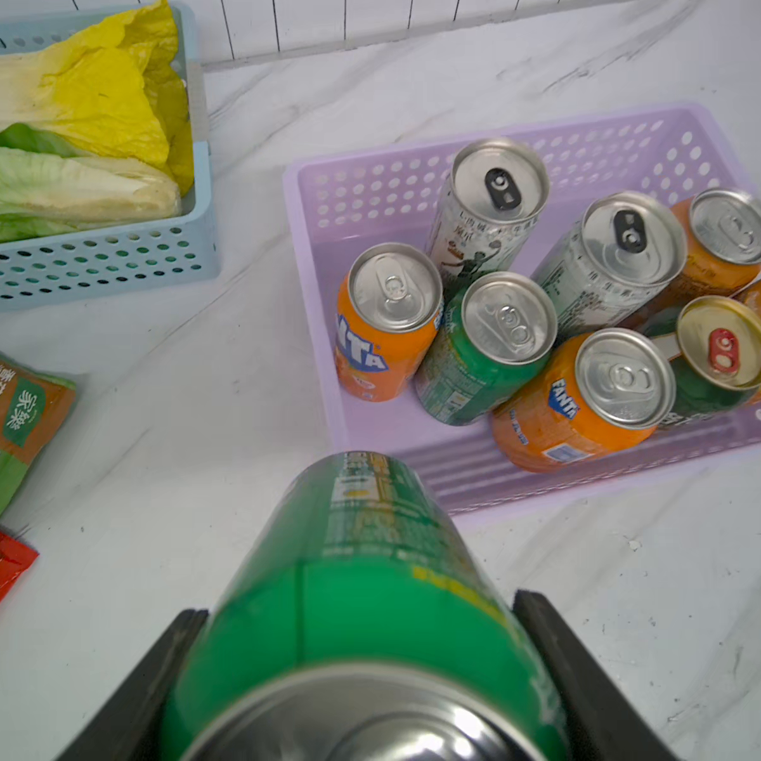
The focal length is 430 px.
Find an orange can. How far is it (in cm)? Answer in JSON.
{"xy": [391, 297], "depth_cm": 23.9}
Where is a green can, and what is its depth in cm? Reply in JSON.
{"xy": [488, 352], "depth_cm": 23.0}
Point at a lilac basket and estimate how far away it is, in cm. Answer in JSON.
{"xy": [361, 199], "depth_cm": 34.6}
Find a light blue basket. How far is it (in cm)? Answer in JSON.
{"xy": [66, 260], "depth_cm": 30.4}
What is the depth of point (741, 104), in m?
0.446
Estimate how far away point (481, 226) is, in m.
0.225
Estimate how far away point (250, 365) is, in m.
0.344
